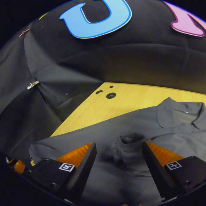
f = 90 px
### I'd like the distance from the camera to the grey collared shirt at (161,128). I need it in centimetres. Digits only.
22.6

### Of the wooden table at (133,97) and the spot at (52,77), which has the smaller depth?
wooden table at (133,97)

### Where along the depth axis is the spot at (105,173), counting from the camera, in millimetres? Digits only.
173

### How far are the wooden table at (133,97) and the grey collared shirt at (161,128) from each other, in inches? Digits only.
8.9

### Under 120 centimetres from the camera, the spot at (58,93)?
Yep.

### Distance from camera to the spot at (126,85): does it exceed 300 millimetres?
Yep.

